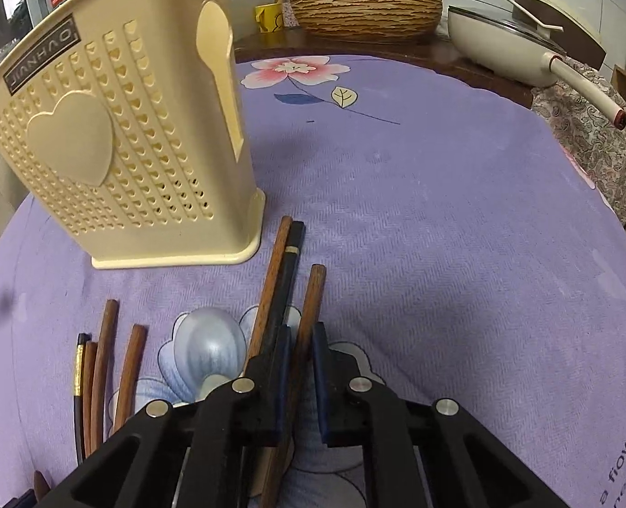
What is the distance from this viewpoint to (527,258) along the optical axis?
137mm

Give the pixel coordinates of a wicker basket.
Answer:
[363,11]

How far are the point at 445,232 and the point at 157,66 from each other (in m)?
0.165

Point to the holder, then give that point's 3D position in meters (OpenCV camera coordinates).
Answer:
(121, 148), at (-0.078, -0.044, 0.090)

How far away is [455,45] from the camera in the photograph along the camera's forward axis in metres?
0.433

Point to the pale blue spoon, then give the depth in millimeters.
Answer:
[212,345], 128 millimeters

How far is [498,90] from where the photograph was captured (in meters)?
0.392

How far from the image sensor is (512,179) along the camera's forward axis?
0.588ft

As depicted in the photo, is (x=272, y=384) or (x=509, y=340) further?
(x=509, y=340)

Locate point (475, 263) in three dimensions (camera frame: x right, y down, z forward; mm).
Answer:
(92, 5, 141)

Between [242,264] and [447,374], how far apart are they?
12.2 cm

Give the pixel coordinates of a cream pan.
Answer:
(509,43)

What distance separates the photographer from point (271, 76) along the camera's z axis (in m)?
0.338

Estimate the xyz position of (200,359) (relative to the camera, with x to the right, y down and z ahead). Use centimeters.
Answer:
(-5.5, 5.2, 12.4)

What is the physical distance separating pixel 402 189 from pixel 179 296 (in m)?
0.157

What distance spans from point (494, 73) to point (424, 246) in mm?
541

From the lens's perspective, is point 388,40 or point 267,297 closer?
point 267,297

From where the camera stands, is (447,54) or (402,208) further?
(447,54)

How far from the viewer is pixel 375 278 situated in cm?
14.4

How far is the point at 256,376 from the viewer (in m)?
0.083

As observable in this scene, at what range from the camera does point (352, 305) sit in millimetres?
136
